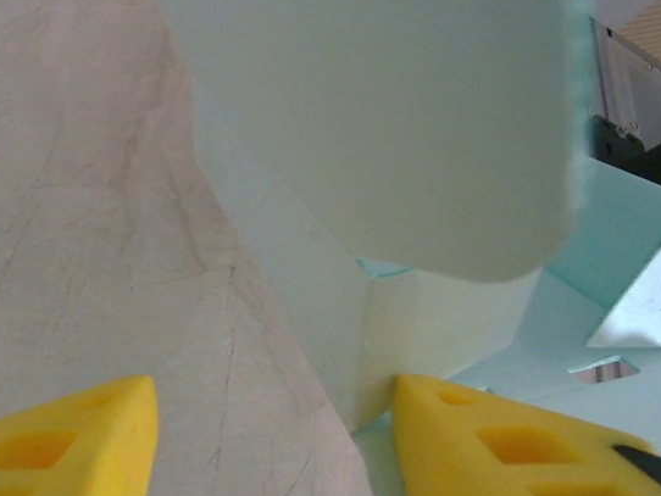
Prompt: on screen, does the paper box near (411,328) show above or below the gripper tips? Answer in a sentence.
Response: The paper box near (411,328) appears above the gripper tips in the photo.

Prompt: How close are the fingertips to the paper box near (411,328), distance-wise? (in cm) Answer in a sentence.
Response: The paper box near (411,328) is 3.0 cm away.

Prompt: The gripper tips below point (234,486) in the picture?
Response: No.

